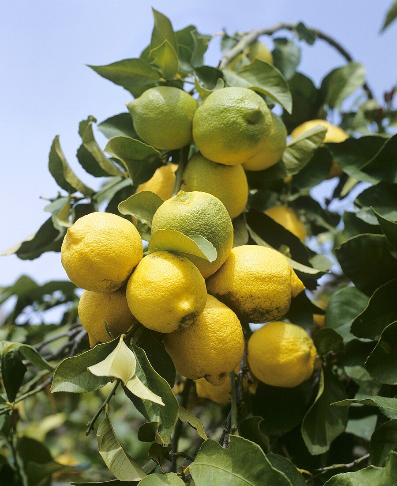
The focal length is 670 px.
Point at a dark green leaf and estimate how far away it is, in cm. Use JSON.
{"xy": [324, 415], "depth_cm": 65.6}
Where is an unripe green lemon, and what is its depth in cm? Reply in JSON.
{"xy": [232, 125], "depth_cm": 62.2}
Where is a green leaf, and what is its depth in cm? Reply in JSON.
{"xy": [161, 390], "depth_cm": 52.6}
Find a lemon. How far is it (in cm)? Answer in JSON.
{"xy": [255, 283], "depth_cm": 58.7}
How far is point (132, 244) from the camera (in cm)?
55.5
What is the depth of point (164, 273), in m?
0.527
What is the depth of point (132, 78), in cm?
72.5
